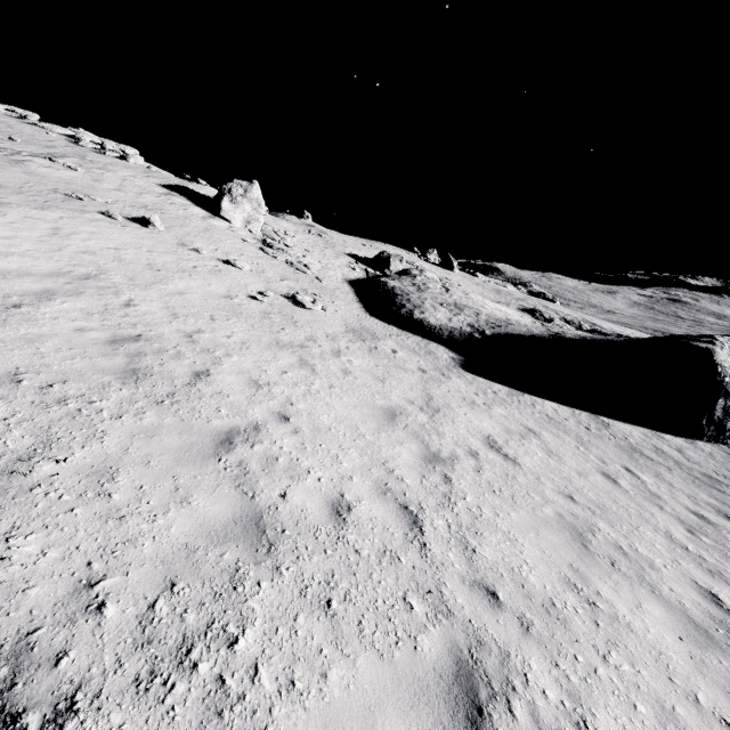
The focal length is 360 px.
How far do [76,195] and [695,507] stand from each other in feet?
82.5

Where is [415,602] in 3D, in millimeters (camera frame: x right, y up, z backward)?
(528, -2473, -3795)

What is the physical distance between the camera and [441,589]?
4078 mm

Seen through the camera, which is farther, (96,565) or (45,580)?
(96,565)

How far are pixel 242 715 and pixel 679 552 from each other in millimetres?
7837

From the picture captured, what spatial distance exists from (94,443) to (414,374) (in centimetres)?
953

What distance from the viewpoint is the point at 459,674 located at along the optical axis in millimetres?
3219

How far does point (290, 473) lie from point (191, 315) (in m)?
7.14

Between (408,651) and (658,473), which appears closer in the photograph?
(408,651)

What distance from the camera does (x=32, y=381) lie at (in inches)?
212

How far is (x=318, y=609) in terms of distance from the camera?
3.38 m

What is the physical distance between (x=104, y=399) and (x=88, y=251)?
365 inches

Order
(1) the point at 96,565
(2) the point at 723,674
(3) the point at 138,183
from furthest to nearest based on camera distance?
1. (3) the point at 138,183
2. (2) the point at 723,674
3. (1) the point at 96,565

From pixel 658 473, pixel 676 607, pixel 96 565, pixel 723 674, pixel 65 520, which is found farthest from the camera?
pixel 658 473

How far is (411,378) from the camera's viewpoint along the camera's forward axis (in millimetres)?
12023

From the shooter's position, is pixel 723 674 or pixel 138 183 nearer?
pixel 723 674

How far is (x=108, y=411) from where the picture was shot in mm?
5246

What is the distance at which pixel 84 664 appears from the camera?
252cm

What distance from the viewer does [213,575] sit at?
11.1ft

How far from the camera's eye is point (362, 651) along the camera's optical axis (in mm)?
3143

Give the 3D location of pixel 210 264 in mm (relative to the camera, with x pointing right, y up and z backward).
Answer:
(-6808, 4447, -16078)

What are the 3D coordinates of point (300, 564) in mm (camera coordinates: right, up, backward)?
(-671, -2074, -3803)

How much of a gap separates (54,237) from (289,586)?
46.1 feet
